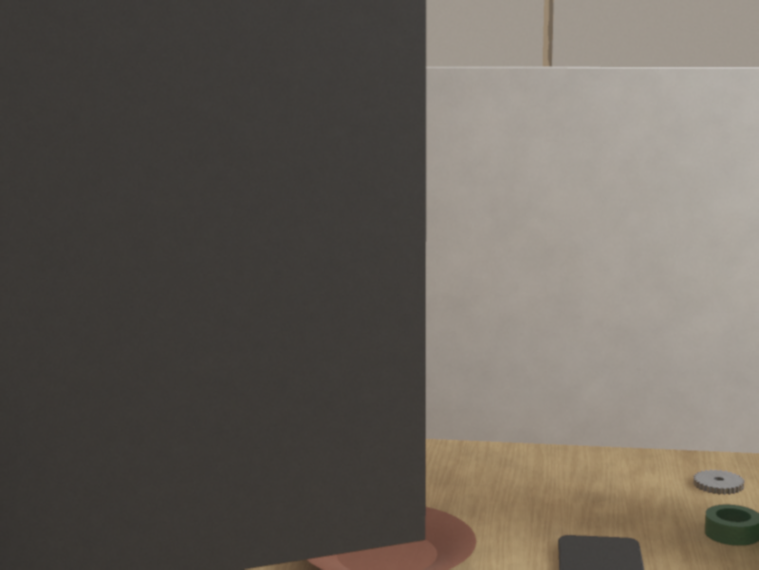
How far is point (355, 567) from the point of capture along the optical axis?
108.9cm

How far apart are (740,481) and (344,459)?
0.632 m

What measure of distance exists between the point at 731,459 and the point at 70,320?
2.838 feet

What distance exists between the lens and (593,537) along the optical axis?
1135 mm

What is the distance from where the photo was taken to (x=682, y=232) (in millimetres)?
1597

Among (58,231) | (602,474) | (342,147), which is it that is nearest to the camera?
(58,231)

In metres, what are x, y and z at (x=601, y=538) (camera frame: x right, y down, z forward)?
(0.202, 0.230, 1.133)

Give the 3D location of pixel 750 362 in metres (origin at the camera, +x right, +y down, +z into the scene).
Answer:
(0.485, 0.101, 1.624)

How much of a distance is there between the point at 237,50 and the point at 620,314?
1.032 m

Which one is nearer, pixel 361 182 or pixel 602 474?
pixel 361 182

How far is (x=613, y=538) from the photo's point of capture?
3.717 ft

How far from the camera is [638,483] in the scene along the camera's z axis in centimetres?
127.9

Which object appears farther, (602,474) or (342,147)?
(602,474)

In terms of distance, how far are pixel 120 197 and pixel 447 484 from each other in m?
0.676

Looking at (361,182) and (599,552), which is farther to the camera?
(599,552)

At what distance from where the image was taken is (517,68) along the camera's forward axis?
157.9 centimetres

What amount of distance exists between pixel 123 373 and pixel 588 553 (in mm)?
545

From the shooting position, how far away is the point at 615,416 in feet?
5.468

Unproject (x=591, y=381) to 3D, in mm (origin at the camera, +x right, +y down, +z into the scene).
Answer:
(283, 129, 1660)

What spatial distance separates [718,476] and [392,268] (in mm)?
655

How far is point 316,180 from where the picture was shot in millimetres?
728

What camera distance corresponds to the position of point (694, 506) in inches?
48.03

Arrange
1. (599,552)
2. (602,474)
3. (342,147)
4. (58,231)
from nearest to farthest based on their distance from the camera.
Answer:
(58,231) → (342,147) → (599,552) → (602,474)
